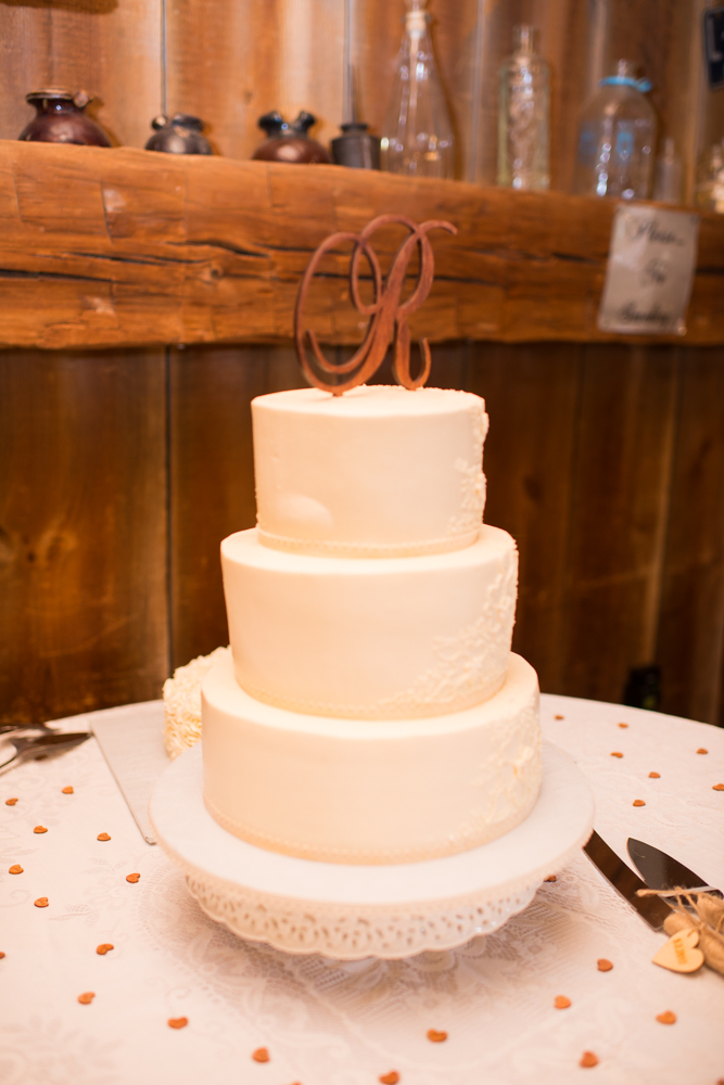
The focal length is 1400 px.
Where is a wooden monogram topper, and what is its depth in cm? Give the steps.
Location: (377, 308)
Edges: (335, 395), (411, 221)
Size in pixels = √((411 − 335)² + (395 − 221)²) = 190 px
True size ≈ 14.2 cm
Distance = focal length × true size / size in pixels = 1400 × 14.2 / 190 = 104.6 cm
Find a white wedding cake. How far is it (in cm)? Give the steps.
Location: (371, 637)
Edges: (368, 386), (371, 862)
Size in pixels = √((371 − 368)² + (862 − 386)²) = 476 px
True size ≈ 32.5 cm
Distance = focal length × true size / size in pixels = 1400 × 32.5 / 476 = 95.6 cm
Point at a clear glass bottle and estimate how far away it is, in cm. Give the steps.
Location: (524, 115)
Edges: (524, 26), (524, 187)
Size in pixels = 187 − 26 = 161 px
True size ≈ 18.8 cm
Distance = focal length × true size / size in pixels = 1400 × 18.8 / 161 = 163.5 cm
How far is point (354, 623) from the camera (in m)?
0.94
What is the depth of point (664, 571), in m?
2.03
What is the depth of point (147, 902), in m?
1.02
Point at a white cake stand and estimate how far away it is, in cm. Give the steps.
Location: (368, 890)
Edges: (186, 877), (573, 854)
Size in pixels = √((573 − 186)² + (877 − 854)²) = 388 px
True size ≈ 25.6 cm
Distance = focal length × true size / size in pixels = 1400 × 25.6 / 388 = 92.4 cm
